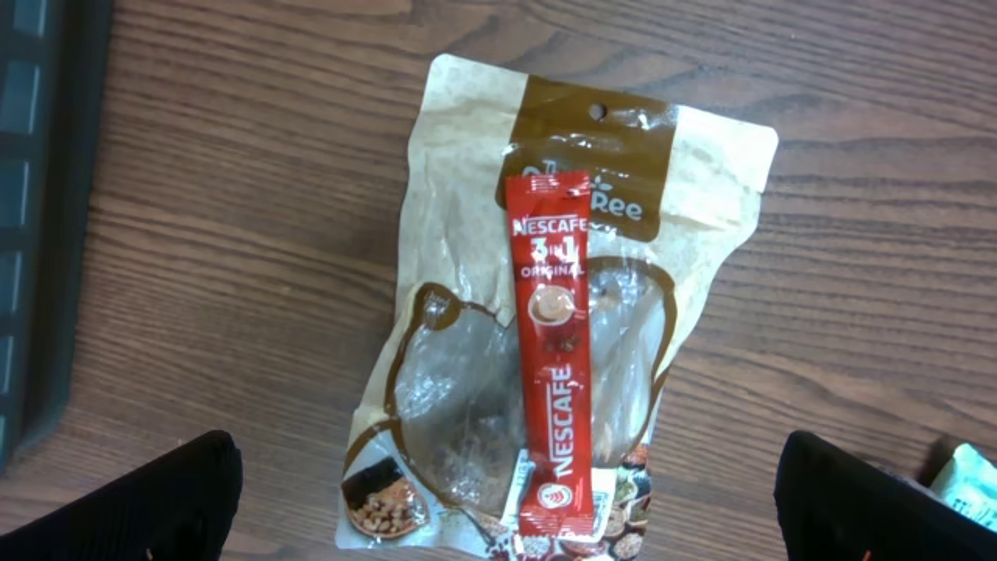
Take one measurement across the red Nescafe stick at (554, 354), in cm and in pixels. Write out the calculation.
Real span ~ 2.7 cm
Endpoints: (521, 355), (587, 354)
Span in pixels = sqrt((587 - 521)**2 + (355 - 354)**2) = 66 px
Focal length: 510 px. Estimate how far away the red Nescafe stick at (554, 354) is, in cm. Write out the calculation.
Depth = focal length * real span / span in pixels = 510 * 2.7 / 66 = 20.9 cm
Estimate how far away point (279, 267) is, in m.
0.244
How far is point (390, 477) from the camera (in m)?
0.231
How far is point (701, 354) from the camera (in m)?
0.243
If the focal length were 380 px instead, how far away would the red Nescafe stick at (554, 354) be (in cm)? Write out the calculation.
Depth = focal length * real span / span in pixels = 380 * 2.7 / 66 = 15.5 cm
